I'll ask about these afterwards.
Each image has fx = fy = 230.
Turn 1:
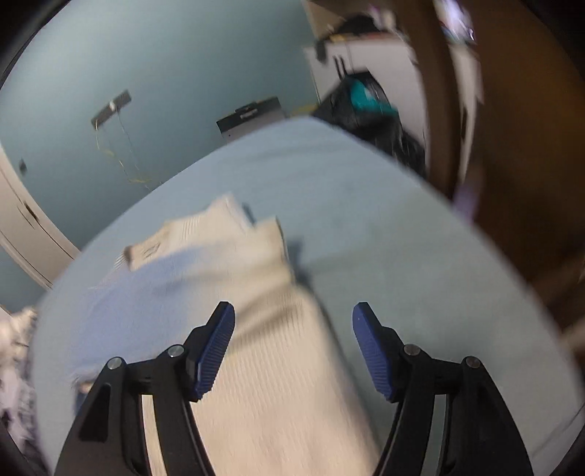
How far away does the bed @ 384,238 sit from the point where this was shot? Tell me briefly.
It's about 0.223 m away.

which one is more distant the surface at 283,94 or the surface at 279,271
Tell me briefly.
That's the surface at 283,94.

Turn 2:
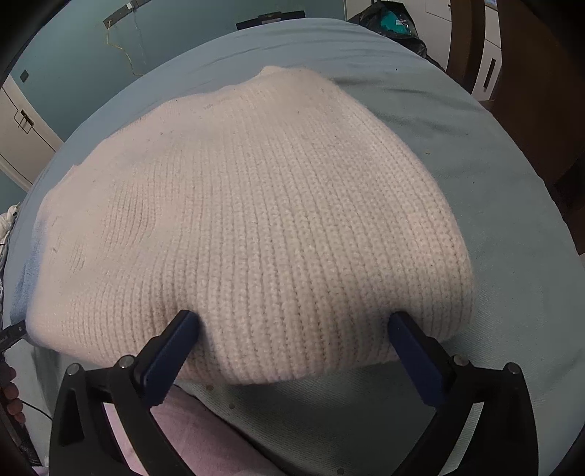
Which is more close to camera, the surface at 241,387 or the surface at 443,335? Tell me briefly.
The surface at 443,335 is the nearer one.

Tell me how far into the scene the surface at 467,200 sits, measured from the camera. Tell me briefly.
About 0.160 m.

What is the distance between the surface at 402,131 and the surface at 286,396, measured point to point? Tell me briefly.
~0.265 m

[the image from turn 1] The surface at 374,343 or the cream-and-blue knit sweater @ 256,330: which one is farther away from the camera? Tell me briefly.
Farther: the cream-and-blue knit sweater @ 256,330

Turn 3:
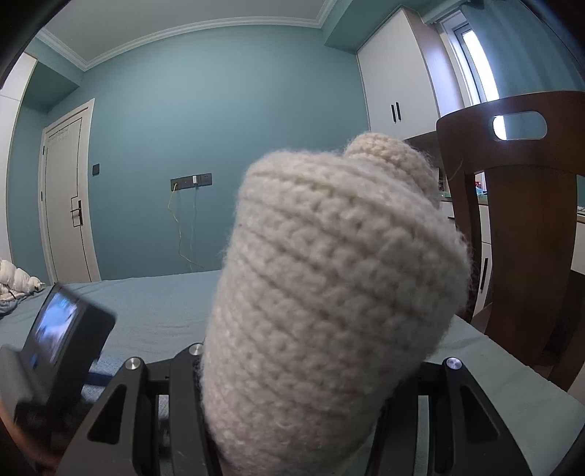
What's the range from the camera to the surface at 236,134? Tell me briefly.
1.587 m from the camera.

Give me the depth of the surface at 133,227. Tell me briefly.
Approximately 1.545 m.

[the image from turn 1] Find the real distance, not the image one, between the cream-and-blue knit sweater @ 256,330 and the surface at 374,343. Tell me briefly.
My estimate is 0.137 m.

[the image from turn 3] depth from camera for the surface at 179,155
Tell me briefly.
Close to 1.514 m.

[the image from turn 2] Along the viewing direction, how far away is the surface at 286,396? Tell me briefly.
Somewhere near 0.130 m.

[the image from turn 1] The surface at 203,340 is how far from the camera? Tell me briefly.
0.079 m.

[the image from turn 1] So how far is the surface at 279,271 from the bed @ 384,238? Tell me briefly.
That's roughly 0.114 m.

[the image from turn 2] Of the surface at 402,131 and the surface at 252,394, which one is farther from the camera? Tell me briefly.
The surface at 402,131, by depth.

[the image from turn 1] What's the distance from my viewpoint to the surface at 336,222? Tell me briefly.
Estimated at 0.251 m.

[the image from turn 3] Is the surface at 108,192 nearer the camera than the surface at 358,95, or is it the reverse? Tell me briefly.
The surface at 108,192 is closer to the camera.

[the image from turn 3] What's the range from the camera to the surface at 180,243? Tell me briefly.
Close to 1.672 m.

